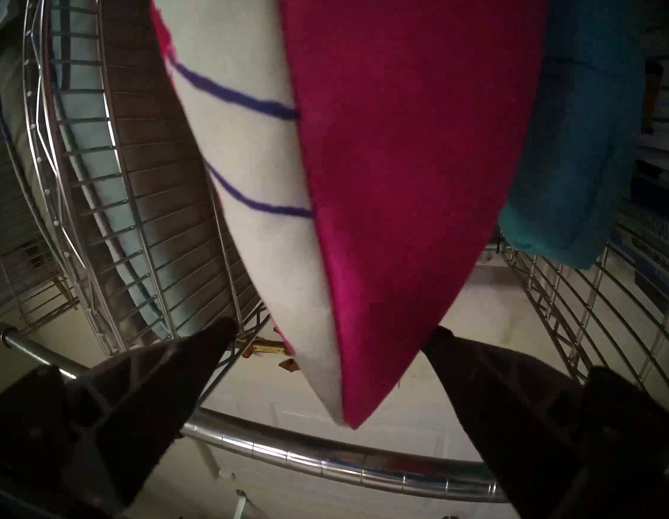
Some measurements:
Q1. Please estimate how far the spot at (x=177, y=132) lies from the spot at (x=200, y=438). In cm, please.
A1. 25.6 cm.

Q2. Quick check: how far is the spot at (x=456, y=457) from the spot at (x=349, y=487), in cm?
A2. 49.9 cm.

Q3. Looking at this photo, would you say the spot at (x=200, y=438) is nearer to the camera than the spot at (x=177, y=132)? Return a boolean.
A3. True

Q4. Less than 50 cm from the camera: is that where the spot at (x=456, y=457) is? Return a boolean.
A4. False

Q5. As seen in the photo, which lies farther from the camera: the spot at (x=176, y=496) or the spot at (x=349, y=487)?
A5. The spot at (x=176, y=496).

